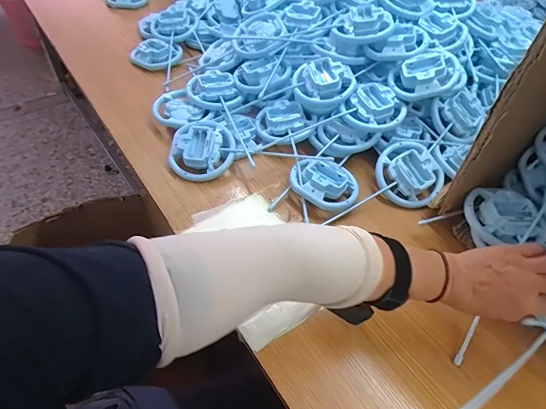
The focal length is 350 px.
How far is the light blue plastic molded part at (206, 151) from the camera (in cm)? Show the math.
Edge pixels: (169, 151), (236, 151)
True size ~ 10.8 cm
Size in pixels = 236 - 169 = 67 px
Depth = focal length * true size / size in pixels = 350 * 10.8 / 67 = 56.4 cm
